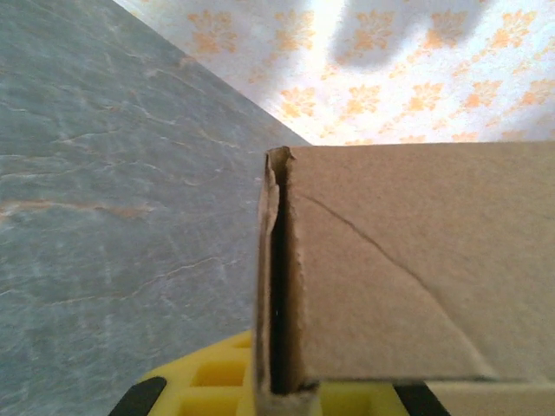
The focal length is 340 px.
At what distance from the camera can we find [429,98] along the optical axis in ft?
1.621

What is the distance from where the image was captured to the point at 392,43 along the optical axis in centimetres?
41.9

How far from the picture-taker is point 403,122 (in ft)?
1.708

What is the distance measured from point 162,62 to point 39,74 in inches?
5.47

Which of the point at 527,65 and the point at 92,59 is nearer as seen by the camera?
the point at 92,59

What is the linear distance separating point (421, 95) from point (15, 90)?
0.475 m

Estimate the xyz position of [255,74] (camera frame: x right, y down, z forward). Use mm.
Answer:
(-22, -166, 418)

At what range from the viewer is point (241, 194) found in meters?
0.302

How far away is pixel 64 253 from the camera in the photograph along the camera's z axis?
0.163 m

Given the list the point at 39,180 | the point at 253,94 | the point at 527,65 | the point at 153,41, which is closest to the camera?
the point at 39,180

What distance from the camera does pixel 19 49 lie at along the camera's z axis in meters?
0.213

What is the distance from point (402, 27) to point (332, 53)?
0.088 metres

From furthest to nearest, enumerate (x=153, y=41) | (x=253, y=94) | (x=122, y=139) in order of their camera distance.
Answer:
(x=253, y=94), (x=153, y=41), (x=122, y=139)

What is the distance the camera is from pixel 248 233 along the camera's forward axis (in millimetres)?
278

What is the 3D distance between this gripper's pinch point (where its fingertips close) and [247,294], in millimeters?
148

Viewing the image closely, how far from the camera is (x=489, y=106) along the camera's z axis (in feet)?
1.719

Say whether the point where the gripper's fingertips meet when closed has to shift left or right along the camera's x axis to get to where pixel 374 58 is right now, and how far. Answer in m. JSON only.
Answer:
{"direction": "right", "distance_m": 0.127}

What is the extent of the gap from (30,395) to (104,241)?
0.251 ft

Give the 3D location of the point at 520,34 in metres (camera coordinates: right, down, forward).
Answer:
(0.321, -0.226, 0.439)

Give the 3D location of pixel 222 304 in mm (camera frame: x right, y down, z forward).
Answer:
(-32, 61, 216)

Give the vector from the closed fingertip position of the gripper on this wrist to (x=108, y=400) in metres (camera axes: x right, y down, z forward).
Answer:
(-0.070, 0.046, 0.048)

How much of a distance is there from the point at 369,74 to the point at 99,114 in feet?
1.136

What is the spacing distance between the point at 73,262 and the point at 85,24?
8.60 inches

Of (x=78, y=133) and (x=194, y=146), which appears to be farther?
(x=194, y=146)

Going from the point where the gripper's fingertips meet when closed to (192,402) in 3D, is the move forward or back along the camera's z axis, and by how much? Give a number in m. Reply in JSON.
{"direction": "back", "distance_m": 0.036}

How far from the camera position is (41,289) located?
0.147m

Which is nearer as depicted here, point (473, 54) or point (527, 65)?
point (473, 54)
